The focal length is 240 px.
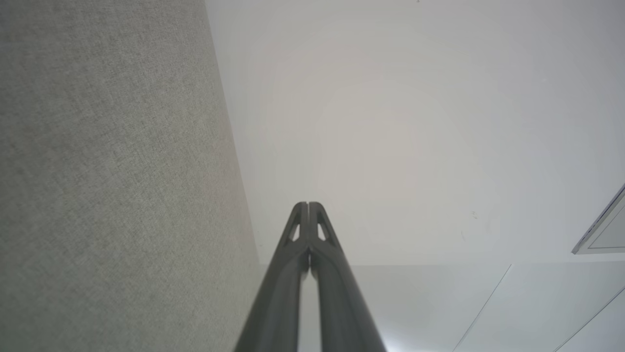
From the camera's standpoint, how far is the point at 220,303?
300 millimetres

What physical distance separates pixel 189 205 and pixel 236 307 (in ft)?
0.657

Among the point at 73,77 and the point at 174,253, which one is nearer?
the point at 73,77

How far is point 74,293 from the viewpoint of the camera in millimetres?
128

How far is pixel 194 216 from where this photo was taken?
0.824ft

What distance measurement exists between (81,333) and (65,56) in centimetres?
16.0

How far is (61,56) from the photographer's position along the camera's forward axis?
12.1cm

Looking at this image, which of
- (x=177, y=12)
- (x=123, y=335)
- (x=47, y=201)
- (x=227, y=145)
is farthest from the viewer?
(x=227, y=145)

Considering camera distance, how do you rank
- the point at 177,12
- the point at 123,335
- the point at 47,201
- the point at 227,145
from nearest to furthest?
the point at 47,201 → the point at 123,335 → the point at 177,12 → the point at 227,145

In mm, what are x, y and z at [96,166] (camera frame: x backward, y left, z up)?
(-143, 134, 1)

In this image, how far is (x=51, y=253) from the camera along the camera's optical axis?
0.117 m

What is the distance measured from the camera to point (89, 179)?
0.455 feet

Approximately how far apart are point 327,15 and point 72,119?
1.423ft

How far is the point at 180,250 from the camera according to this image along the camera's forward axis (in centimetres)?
22.4

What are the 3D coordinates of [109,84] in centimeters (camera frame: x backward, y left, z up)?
(-15.2, 13.4, 5.6)

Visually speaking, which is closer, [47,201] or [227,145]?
[47,201]

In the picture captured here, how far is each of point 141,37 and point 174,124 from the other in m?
0.075

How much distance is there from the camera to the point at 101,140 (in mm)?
147

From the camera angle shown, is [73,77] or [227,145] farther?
[227,145]

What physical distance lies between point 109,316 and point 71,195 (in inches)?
3.32

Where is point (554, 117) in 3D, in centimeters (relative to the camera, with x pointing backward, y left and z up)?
(-47.4, -50.7, 10.8)

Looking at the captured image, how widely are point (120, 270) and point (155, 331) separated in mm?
71

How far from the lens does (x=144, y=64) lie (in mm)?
186
